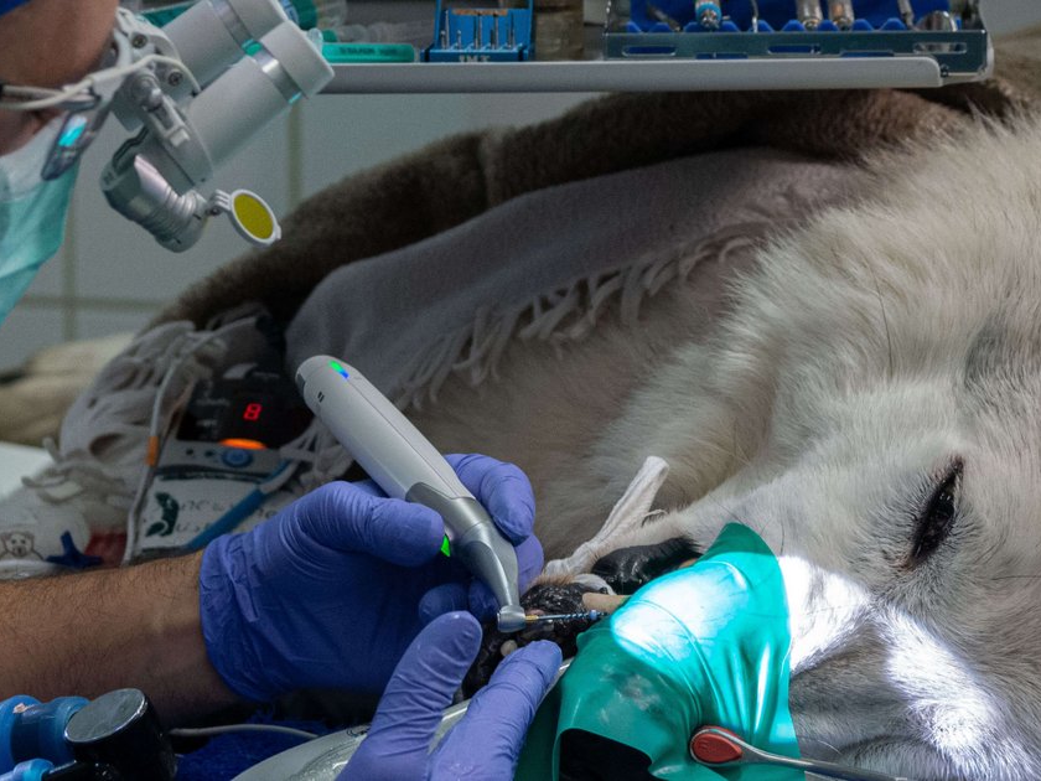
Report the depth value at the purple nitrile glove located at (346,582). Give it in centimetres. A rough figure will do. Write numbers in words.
ninety-two centimetres
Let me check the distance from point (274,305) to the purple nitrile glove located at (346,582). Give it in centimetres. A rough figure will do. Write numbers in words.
forty-two centimetres
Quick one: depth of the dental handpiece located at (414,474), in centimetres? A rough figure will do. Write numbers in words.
eighty-nine centimetres
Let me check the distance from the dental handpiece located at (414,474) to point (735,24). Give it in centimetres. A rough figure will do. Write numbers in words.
twenty-eight centimetres
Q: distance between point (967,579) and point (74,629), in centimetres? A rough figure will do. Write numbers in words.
forty-four centimetres
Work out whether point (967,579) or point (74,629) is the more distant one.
point (74,629)
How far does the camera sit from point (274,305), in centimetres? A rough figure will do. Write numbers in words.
one hundred thirty-one centimetres
